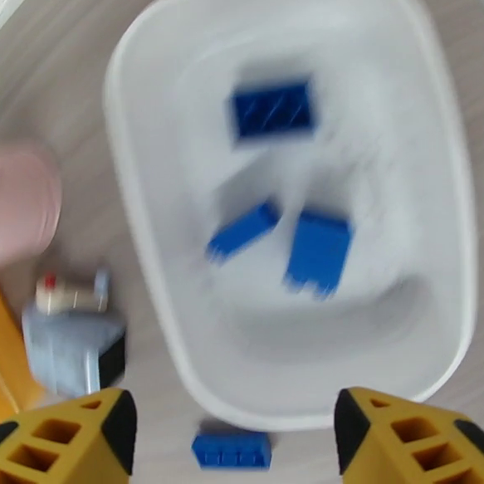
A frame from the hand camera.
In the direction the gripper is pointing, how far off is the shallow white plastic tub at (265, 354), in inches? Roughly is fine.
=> I'd say 4 inches.
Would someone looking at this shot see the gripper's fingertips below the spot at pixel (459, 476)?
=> No.
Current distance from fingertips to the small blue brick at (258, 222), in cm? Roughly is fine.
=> My estimate: 11 centimeters.
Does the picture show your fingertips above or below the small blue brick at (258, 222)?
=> In the picture, the fingertips are below the small blue brick at (258, 222).
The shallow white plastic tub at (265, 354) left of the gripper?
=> No.
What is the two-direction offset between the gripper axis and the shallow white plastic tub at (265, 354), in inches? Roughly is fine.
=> The gripper should go 1 inch right and 4 inches down.
